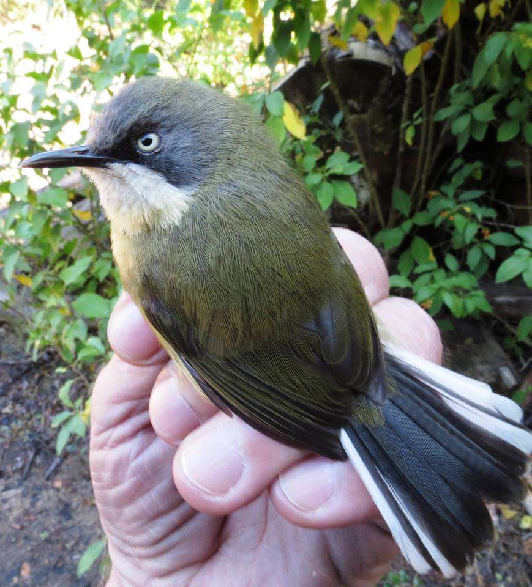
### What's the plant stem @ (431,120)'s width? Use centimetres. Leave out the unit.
0.6

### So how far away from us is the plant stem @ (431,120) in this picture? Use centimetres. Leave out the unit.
76.3

